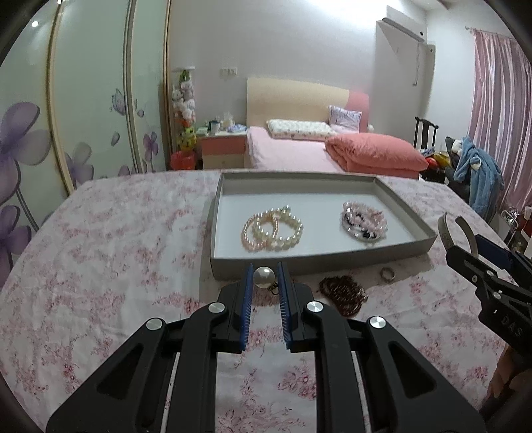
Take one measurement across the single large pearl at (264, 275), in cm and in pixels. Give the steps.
True span ≈ 1.4 cm
Edge pixels: (264, 266), (264, 288)
Apparent span = 288 − 266 = 22 px
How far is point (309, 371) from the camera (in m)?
0.14
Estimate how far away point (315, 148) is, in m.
1.64
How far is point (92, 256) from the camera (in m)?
0.21
